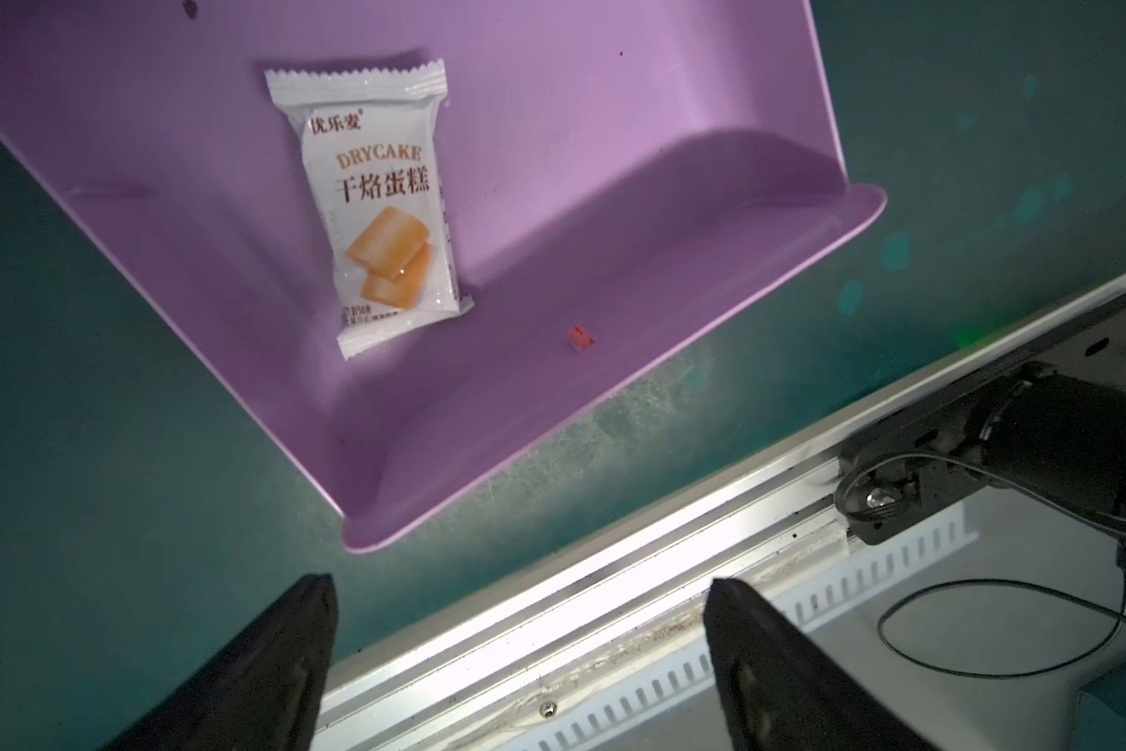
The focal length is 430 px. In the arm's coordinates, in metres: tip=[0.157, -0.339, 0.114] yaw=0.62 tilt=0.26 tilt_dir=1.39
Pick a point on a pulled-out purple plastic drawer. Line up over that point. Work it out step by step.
Pulled-out purple plastic drawer: pixel (642, 168)
Where the gripper would land: (479, 414)
Offset right in the image ≈ 0.067 m
Offset up in the image ≈ 0.096 m
Image right, in the arm's axes = (cos(yaw), sin(yaw)) = (cos(0.62), sin(0.62)) = (0.814, 0.581)
Image up, in the arm's axes = (-sin(yaw), cos(yaw)) = (-0.581, 0.814)
Move = offset right × image right + offset up × image up = 0.067 × (0.814, 0.581) + 0.096 × (-0.581, 0.814) = (-0.001, 0.117) m
Goal = tip + move = (0.157, -0.339) + (-0.001, 0.117) = (0.156, -0.222) m
Distance to move = √((-0.001)² + 0.117²) = 0.117 m
Lined up already (within 0.02 m)? 0.117 ≥ 0.02, so no
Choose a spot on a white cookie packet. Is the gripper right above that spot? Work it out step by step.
White cookie packet: pixel (360, 114)
Where the gripper would land: (479, 414)
Offset right in the image ≈ -0.037 m
Offset up in the image ≈ 0.107 m
Image right, in the arm's axes = (cos(yaw), sin(yaw)) = (cos(0.62), sin(0.62)) = (0.814, 0.581)
Image up, in the arm's axes = (-sin(yaw), cos(yaw)) = (-0.581, 0.814)
Move = offset right × image right + offset up × image up = -0.037 × (0.814, 0.581) + 0.107 × (-0.581, 0.814) = (-0.092, 0.066) m
Goal = tip + move = (0.157, -0.339) + (-0.092, 0.066) = (0.065, -0.273) m
Distance to move = √((-0.092)² + 0.066²) = 0.113 m
Lined up (within 0.02 m)? 0.113 ≥ 0.02, so no
